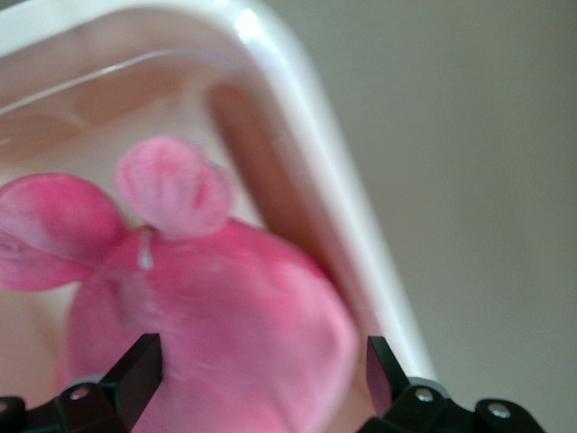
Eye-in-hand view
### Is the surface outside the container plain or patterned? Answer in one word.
Plain

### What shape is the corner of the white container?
The corner of the container is rounded.

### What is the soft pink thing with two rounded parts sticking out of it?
A plush toy

### how far away is the box wall seen at <306, 135> from the camera in this shot
Give it in centimetres.
27.8 cm

### Give the depth of the toy seen at <225, 307> relative to the camera. Give it in centimetres.
16.6 cm

